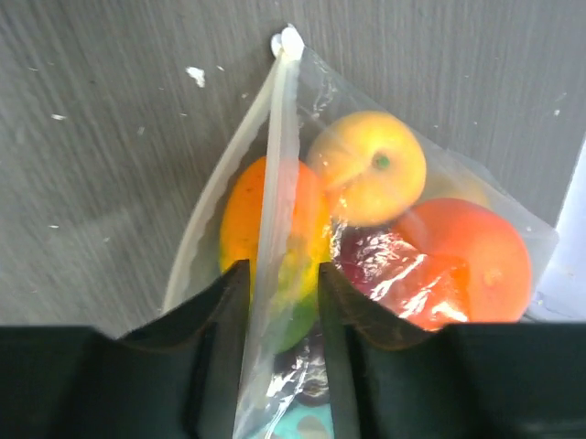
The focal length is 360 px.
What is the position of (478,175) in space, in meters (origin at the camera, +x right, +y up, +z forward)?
(0.190, 0.048, 0.356)

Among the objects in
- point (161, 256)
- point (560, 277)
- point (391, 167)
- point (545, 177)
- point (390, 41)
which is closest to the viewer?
point (391, 167)

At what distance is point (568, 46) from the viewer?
0.357 m

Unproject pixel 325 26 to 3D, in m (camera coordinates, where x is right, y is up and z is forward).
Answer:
(0.021, 0.111, 0.200)

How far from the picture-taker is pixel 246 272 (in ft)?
0.434

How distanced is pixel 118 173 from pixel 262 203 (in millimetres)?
72

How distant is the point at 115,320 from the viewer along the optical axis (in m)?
0.201

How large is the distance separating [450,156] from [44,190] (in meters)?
0.301

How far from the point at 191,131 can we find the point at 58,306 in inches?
4.39

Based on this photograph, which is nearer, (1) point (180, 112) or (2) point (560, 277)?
(1) point (180, 112)

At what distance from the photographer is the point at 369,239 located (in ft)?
0.581

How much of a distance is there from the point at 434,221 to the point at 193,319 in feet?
0.440

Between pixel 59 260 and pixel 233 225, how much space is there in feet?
0.284

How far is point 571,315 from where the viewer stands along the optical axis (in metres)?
0.623

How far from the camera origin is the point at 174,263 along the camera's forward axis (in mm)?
207

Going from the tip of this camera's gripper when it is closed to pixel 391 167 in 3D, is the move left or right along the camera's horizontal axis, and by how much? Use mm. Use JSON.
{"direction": "right", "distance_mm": 54}

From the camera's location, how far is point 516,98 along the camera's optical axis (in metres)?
0.343

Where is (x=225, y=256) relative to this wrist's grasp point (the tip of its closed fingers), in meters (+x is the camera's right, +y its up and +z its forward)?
(-0.027, 0.003, 0.017)

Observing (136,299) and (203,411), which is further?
(136,299)

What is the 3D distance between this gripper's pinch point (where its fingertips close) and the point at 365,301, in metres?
0.057

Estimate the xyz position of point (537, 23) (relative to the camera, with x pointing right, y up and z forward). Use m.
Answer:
(0.219, 0.176, 0.313)

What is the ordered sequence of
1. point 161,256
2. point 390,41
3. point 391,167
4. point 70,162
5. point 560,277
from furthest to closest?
point 560,277
point 390,41
point 161,256
point 391,167
point 70,162

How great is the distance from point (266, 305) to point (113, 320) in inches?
4.38

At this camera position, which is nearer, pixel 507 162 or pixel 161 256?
pixel 161 256

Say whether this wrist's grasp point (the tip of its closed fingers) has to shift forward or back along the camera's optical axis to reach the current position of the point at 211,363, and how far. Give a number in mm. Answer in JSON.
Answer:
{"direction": "back", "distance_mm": 85}

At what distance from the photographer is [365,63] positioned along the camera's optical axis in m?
0.226

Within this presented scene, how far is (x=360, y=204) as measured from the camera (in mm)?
177
